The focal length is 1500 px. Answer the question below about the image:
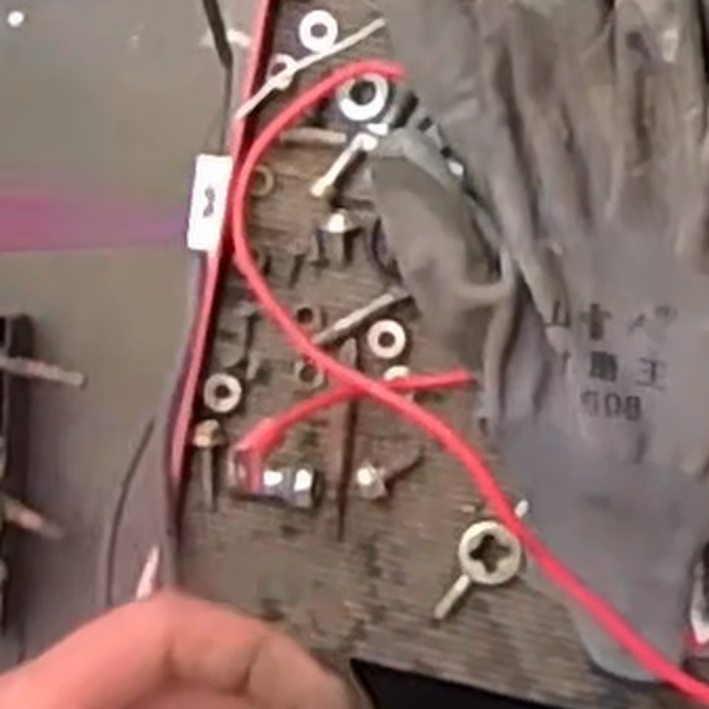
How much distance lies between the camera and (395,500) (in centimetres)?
48.5

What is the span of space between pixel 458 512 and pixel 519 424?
5.8cm

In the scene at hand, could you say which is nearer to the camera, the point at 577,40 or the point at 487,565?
the point at 577,40

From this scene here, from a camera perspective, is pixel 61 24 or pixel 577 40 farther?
pixel 61 24

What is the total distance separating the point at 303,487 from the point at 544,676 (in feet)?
0.320

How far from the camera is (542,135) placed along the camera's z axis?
1.351 ft

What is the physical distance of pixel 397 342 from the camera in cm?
47.7

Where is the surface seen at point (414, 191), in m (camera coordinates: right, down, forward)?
(0.017, -0.046, 0.426)

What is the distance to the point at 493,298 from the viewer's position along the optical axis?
16.70 inches

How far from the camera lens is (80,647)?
323 millimetres

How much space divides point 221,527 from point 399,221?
0.406ft

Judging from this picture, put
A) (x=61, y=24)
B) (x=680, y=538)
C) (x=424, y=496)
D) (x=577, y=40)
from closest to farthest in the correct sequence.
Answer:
(x=577, y=40), (x=680, y=538), (x=424, y=496), (x=61, y=24)

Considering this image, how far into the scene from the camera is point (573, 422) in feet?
1.429

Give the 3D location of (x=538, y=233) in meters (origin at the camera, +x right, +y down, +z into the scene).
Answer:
(0.052, -0.034, 0.425)

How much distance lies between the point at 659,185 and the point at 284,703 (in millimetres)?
174

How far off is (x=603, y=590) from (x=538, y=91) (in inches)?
5.92

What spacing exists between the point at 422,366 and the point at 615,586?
90mm

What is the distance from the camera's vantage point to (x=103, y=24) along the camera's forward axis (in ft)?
4.083

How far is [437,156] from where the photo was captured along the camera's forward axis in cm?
43.4

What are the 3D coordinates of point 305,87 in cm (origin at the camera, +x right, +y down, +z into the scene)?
(-1.6, -8.5, 47.5)

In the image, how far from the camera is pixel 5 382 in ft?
3.988

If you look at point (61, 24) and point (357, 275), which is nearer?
point (357, 275)

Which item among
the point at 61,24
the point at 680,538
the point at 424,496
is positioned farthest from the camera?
the point at 61,24
